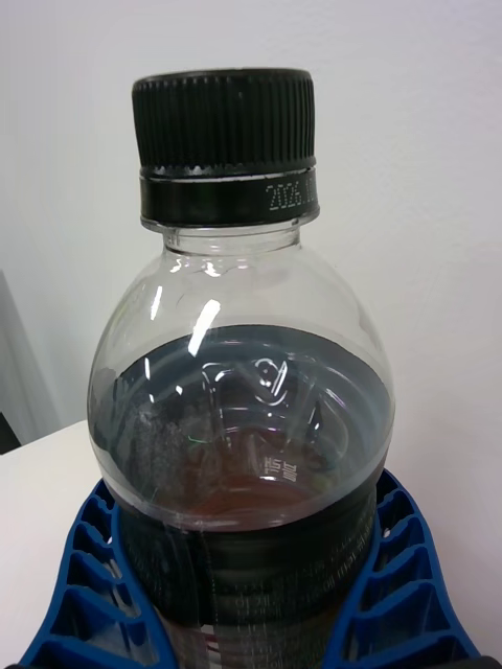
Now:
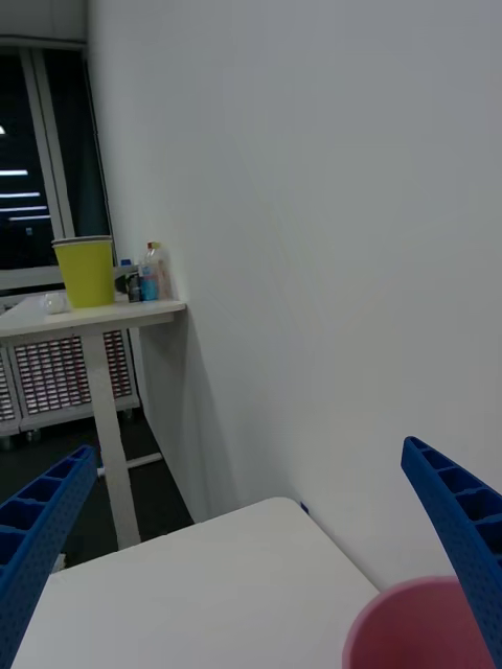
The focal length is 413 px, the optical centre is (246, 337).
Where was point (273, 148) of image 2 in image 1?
out of view
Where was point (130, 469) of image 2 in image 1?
out of view
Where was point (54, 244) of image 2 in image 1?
out of view
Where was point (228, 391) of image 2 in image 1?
[33, 306]
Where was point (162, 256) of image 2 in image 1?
out of view
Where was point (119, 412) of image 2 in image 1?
out of view
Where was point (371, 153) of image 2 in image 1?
out of view
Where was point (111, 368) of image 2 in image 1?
out of view
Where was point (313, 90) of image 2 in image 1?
out of view
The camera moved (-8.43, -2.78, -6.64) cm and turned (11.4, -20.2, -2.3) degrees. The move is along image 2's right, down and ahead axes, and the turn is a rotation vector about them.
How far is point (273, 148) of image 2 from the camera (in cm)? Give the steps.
In image 1: out of view, so can't triangulate
Depth ≈ 66.1 cm
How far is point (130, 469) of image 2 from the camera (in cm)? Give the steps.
In image 1: out of view, so can't triangulate
Depth ≈ 255.1 cm
